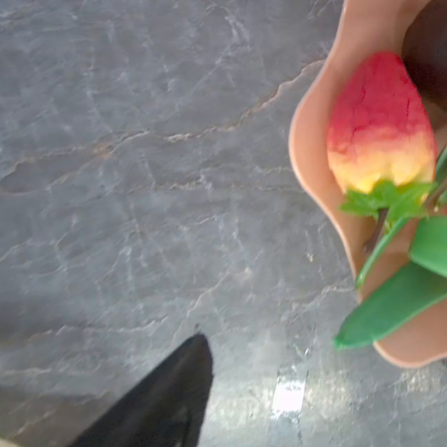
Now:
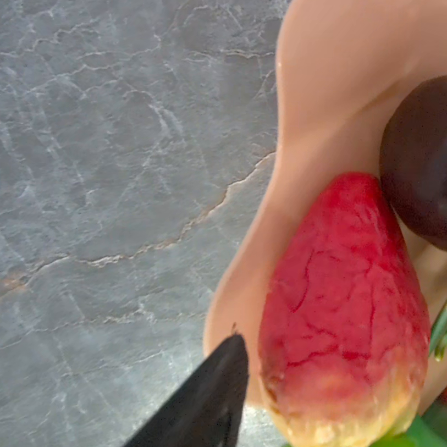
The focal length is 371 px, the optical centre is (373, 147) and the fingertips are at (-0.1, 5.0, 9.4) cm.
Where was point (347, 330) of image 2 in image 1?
[391, 115]
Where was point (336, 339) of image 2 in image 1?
[385, 115]
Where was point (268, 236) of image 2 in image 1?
[326, 87]
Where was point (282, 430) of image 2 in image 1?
[347, 177]
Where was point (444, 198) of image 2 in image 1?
out of view
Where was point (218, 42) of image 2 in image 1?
out of view
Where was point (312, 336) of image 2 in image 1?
[370, 114]
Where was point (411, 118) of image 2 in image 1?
[429, 10]
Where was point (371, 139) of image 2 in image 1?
[396, 38]
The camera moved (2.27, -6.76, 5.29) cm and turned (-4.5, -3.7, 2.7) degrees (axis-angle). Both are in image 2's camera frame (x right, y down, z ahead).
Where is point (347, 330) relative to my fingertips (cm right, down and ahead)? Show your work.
Match in image 1: (391, 115)
Lens distortion: small
Without the rotation = (391, 115) rotated by (4.5, 3.7, -2.7) degrees = (413, 84)
Shift in y = 84 - 330 = -246 px
Pixels from centre = 84 - 147 = -63 px
Depth = (focal length * move down - pixels from centre * move ahead) / shift = (371 * (-6.76) - (-63) * 5.29) / (-246) = (-2507.96 - (-333.27)) / (-246) = -2174.69 / (-246) = 8.8 cm
Right of the camera ≈ -0.6 cm
Down from the camera ≈ 4.1 cm
Offset = (right, down, depth) - fingertips = (-0.6, 4.1, 8.8) - (-0.1, 5.0, 9.4) = (-0.5, -0.9, -0.6) cm
Would closing now pinch that exact spot? maybe
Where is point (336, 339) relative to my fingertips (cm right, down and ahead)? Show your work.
Match in image 1: (385, 115)
Lens distortion: small
Without the rotation = (385, 115) rotated by (4.5, 3.7, -2.7) degrees = (407, 84)
Shift in y = 84 - 339 = -255 px
Pixels from centre = 84 - 147 = -63 px
Depth = (focal length * move down - pixels from centre * move ahead) / shift = (371 * (-6.76) - (-63) * 5.29) / (-255) = (-2507.96 - (-333.27)) / (-255) = -2174.69 / (-255) = 8.5 cm
Right of the camera ≈ -0.9 cm
Down from the camera ≈ 4.2 cm
Offset = (right, down, depth) - fingertips = (-0.9, 4.2, 8.5) - (-0.1, 5.0, 9.4) = (-0.8, -0.8, -0.9) cm
Would closing now pinch that exact spot? maybe
